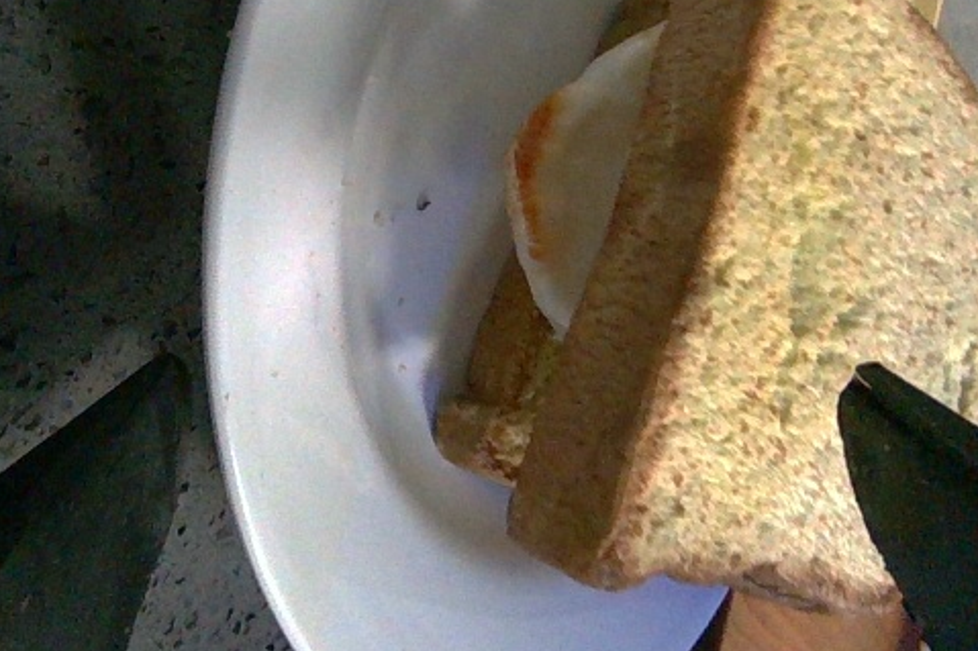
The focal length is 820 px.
What move in the gripper's own frame would carry the fingertips to the fried egg at (572, 182)? A rough figure will do.

right 1 centimetre / up 0 centimetres / forward 5 centimetres

